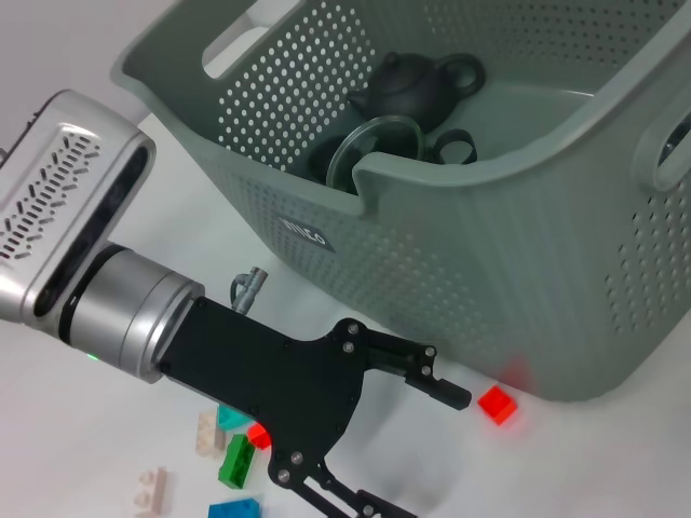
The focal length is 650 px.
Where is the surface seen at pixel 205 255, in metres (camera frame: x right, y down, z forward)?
(-0.135, -0.007, 0.604)

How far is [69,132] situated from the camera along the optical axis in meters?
0.254

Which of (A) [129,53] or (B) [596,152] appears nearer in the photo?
(B) [596,152]

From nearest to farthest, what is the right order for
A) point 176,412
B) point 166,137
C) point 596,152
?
point 596,152, point 176,412, point 166,137

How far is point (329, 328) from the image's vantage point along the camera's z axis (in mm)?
478

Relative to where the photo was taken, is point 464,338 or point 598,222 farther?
point 464,338

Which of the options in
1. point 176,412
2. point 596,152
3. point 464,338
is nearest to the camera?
point 596,152

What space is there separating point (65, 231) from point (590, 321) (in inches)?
8.98

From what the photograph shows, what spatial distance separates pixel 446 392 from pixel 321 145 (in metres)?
0.317

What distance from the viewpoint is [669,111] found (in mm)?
252

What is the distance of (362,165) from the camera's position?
0.841ft

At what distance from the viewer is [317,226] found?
0.368m

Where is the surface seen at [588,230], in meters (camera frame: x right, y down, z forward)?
(0.094, -0.013, 0.263)

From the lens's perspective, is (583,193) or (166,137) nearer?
(583,193)

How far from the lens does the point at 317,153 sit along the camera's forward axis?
1.930ft

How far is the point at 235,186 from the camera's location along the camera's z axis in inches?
17.42

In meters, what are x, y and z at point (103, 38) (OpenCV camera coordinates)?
(-0.300, -0.271, 0.797)

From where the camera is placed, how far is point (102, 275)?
0.290 metres

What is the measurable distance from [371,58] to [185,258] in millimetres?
254

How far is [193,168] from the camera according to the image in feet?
2.352

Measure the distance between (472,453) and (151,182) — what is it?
51.1cm

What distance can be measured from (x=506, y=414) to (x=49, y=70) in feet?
2.207

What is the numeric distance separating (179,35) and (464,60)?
0.238 meters
